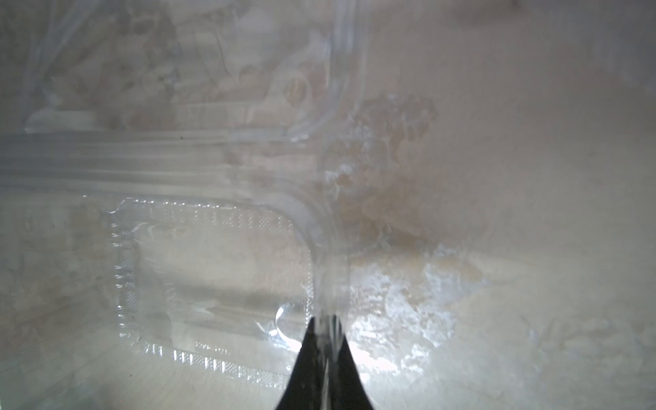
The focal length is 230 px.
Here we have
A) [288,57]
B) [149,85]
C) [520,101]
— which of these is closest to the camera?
[520,101]

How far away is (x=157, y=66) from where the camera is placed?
155mm

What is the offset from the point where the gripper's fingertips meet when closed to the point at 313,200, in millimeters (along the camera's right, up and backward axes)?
(-7, 52, -41)

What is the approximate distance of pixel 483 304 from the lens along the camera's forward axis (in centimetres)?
12.0

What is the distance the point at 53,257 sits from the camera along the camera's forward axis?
18.9 cm

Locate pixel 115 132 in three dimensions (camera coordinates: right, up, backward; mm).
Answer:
(-152, 48, -167)

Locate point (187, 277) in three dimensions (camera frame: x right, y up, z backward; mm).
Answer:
(-94, -48, -158)

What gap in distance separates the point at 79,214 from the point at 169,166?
0.308 ft

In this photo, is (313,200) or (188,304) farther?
(188,304)

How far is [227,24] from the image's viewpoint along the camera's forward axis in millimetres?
142

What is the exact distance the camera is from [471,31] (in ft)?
0.376

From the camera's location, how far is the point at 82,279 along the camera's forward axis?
0.182 m

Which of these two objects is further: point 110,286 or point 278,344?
point 110,286

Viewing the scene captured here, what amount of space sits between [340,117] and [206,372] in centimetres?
18.5

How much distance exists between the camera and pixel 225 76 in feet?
0.474

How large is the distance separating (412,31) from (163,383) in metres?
0.272

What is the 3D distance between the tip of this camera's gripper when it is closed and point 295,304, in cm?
5.1

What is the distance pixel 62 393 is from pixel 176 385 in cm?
12.1

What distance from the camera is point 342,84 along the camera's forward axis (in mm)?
129

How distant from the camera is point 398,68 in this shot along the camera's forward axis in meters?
0.122

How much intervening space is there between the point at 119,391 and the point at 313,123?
0.244 metres

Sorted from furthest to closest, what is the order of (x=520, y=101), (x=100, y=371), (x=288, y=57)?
1. (x=100, y=371)
2. (x=288, y=57)
3. (x=520, y=101)

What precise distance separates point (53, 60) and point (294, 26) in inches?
7.77

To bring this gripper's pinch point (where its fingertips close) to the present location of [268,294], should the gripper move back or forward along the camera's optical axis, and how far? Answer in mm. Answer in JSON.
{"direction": "forward", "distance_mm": 50}

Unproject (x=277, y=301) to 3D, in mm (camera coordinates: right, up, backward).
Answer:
(-29, -57, -144)

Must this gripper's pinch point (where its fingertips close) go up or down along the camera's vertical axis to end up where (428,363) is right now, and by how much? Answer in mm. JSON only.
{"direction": "down", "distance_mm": 32}
